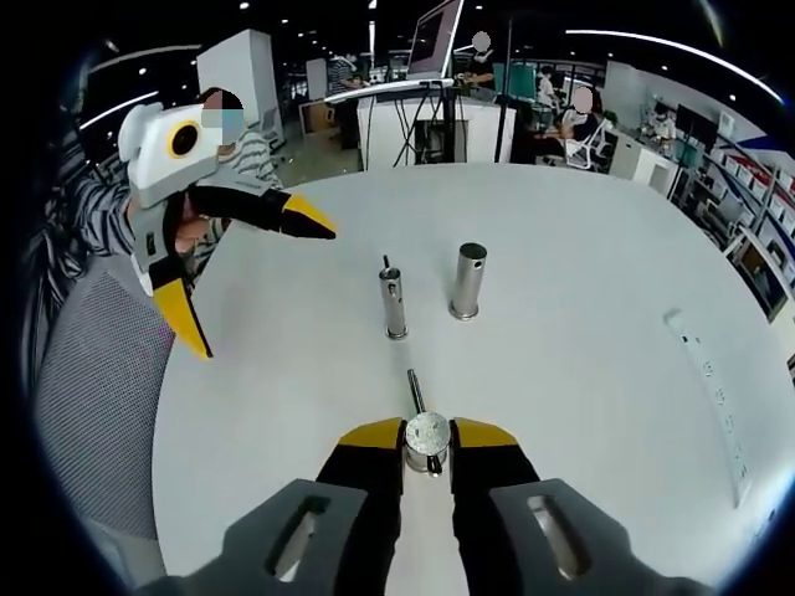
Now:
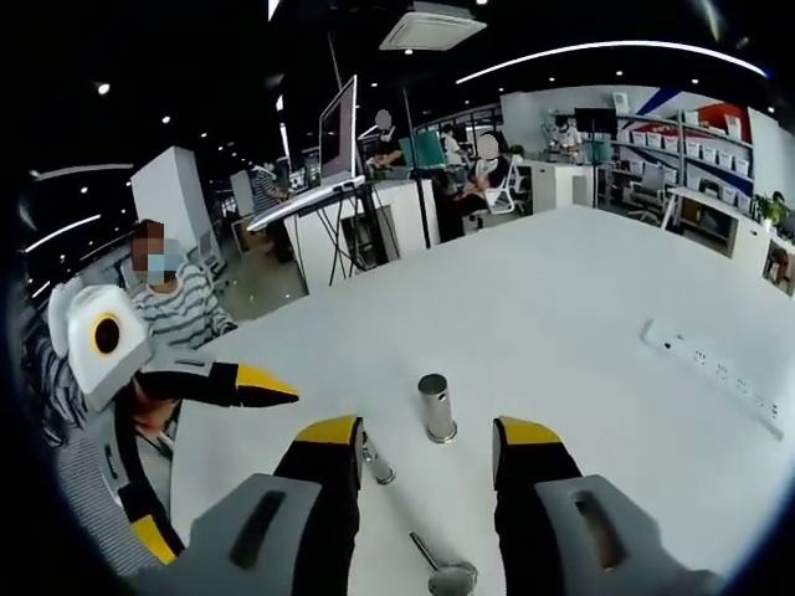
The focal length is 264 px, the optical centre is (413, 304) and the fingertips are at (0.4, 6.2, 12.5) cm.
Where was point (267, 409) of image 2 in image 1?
[302, 240]
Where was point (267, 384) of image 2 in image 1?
[311, 214]
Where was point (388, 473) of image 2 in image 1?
[401, 329]
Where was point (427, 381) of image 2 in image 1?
[469, 248]
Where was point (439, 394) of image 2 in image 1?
[476, 260]
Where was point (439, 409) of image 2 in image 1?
[471, 278]
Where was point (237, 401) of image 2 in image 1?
[277, 226]
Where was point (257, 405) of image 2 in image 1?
[294, 234]
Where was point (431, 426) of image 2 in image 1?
[456, 301]
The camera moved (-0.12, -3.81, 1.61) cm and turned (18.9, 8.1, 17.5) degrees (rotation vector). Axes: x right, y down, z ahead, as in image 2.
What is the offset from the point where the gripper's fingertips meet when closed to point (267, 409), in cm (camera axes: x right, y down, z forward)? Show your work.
In image 1: (302, 240)
Lens distortion: too large to triangulate
Depth ~ 24.4 cm
Right of the camera ~ -16.2 cm
Down from the camera ~ 11.7 cm
Offset = (right, down, depth) - fingertips = (-16.2, 11.7, 24.4) - (0.4, 6.2, 12.5) = (-16.6, 5.5, 11.9) cm
Would closing now pinch that exact spot? no
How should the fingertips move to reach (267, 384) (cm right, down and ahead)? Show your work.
In image 1: (311, 214)
Lens distortion: too large to triangulate
Depth ~ 15.5 cm
Right of the camera ~ -10.0 cm
Down from the camera ~ 5.5 cm
Offset = (right, down, depth) - fingertips = (-10.0, 5.5, 15.5) - (0.4, 6.2, 12.5) = (-10.4, -0.7, 3.0) cm
Would closing now pinch that exact spot? no
